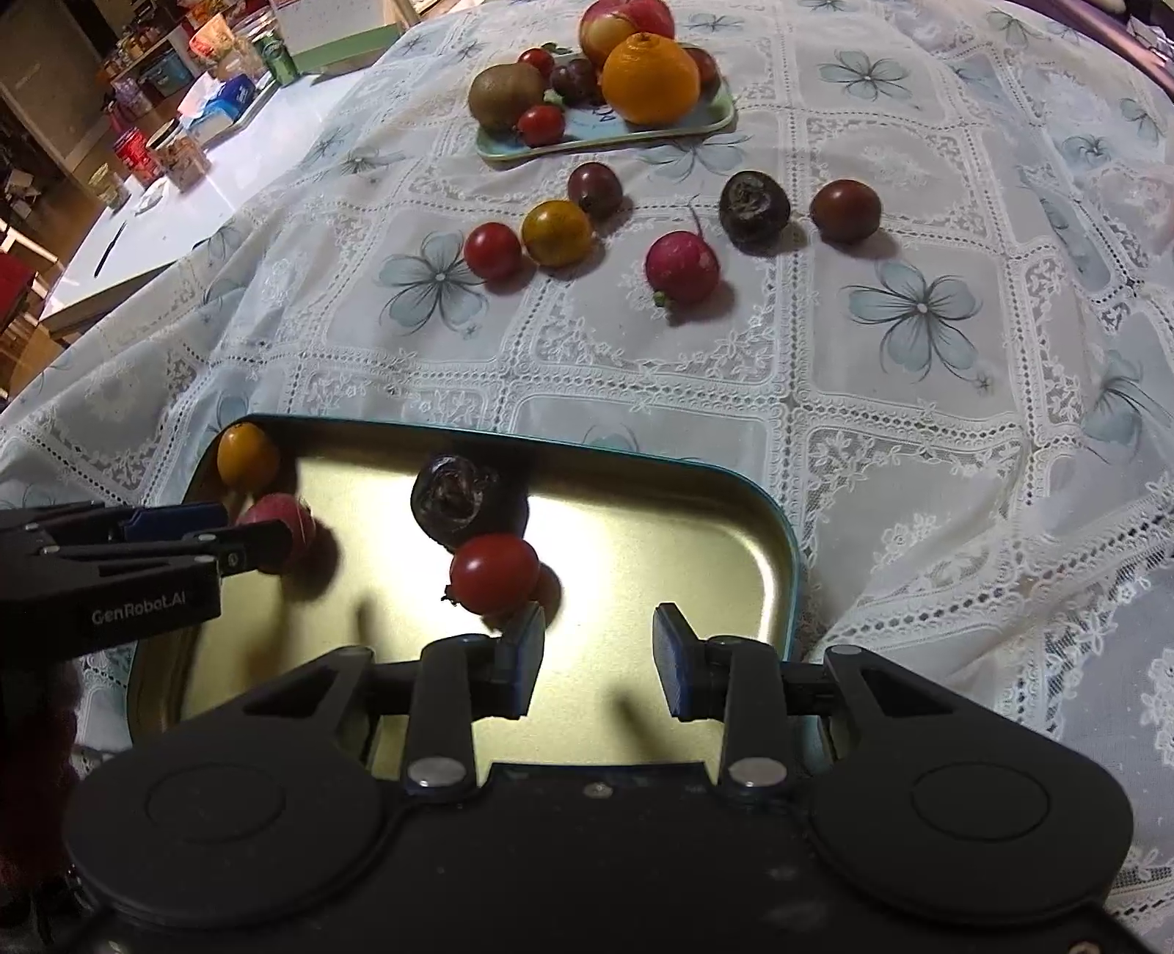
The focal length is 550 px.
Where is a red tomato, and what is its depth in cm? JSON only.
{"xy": [495, 571], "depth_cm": 20.5}
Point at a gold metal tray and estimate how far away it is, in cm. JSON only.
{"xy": [629, 531], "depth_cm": 22.6}
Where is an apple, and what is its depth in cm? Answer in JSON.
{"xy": [609, 21], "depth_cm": 29.5}
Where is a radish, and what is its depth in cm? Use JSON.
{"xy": [682, 269], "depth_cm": 23.8}
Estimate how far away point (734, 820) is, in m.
0.049
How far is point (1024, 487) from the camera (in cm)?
18.8
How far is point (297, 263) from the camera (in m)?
0.321
